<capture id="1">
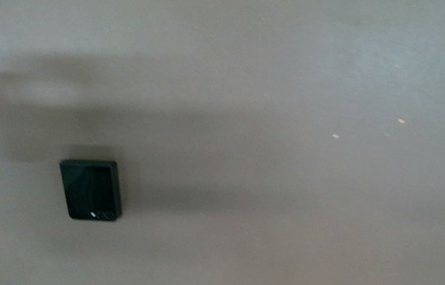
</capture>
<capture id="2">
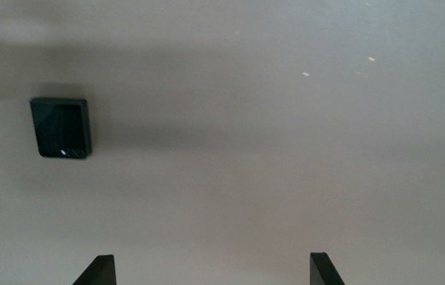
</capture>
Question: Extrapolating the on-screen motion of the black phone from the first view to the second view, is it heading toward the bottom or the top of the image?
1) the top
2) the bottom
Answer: 1

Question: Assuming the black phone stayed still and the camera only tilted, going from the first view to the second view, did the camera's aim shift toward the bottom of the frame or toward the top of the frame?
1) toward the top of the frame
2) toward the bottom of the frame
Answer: 2

